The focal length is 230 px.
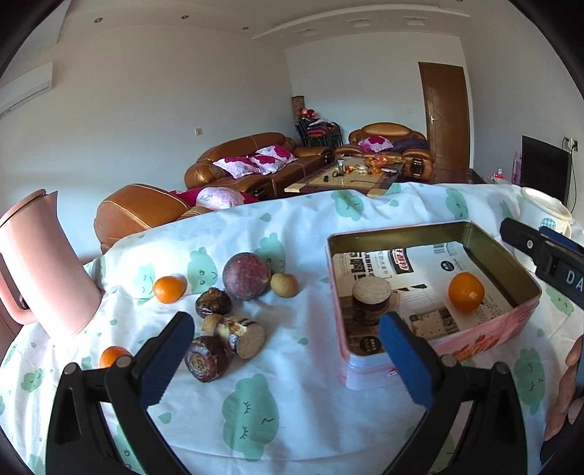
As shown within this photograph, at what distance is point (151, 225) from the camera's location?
0.94m

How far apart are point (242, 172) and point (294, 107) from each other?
9.250 ft

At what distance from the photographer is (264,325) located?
0.20 meters

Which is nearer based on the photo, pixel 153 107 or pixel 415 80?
pixel 153 107

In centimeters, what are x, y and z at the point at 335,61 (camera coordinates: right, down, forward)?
(97.3, -363.5, 308.0)

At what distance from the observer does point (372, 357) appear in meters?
0.11

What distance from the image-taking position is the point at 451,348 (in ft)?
0.36

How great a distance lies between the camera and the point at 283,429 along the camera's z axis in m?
0.12

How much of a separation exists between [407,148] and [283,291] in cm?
357.2

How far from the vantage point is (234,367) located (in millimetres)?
169

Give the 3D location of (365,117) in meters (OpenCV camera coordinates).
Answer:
(1.517, -2.515, 3.501)

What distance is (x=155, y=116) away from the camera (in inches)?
73.79

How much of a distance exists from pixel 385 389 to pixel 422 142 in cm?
377.3

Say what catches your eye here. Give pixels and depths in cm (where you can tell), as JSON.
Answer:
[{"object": "water chestnut", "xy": [205, 359]}, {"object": "orange kumquat", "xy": [466, 291], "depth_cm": 15.0}, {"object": "pink pitcher", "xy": [44, 267]}, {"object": "pink tin", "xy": [485, 329]}, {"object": "purple passion fruit", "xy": [246, 276], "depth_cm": 22.1}, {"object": "small longan", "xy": [284, 284], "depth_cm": 22.5}]

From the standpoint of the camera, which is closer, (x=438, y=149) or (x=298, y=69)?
(x=438, y=149)

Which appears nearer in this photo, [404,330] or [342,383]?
[404,330]

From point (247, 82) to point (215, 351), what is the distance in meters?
3.92

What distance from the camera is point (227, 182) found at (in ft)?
6.90
